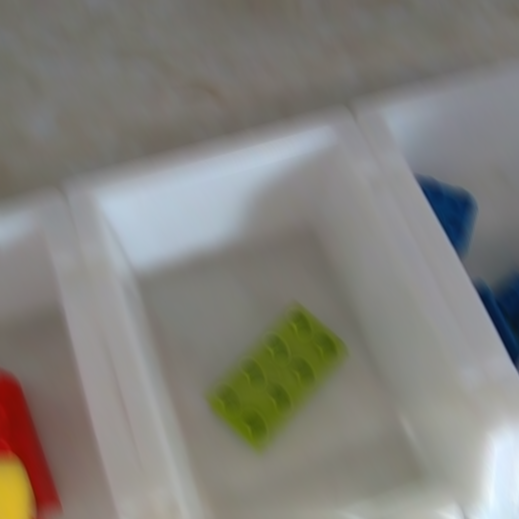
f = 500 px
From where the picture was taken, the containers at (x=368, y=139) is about 0.203 metres away.
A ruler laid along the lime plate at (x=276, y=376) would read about 0.063 metres.
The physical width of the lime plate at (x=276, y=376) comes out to 0.031 metres.
